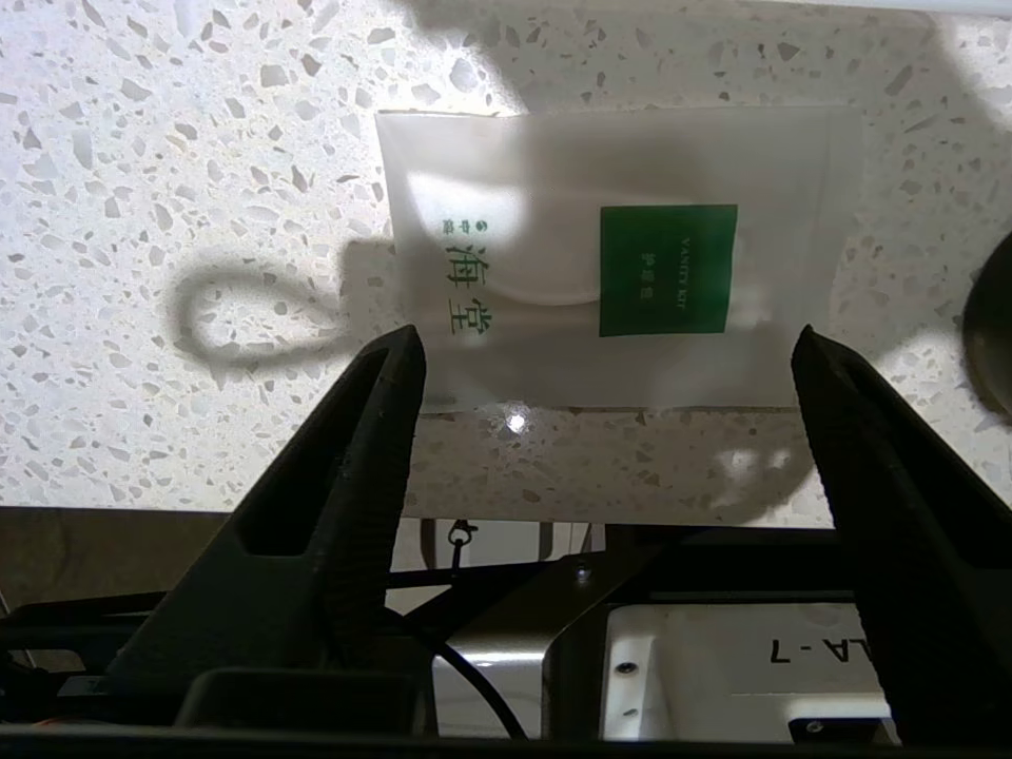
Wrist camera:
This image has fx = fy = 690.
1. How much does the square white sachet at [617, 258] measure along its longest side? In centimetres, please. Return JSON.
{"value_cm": 9.6}
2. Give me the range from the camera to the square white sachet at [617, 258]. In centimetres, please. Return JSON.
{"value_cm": 14.9}
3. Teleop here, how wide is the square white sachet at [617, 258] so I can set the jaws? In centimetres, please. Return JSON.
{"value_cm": 6.7}
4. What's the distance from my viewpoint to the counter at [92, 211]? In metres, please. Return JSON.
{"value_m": 0.147}
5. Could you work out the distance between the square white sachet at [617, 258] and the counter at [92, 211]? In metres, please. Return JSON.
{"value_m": 0.113}
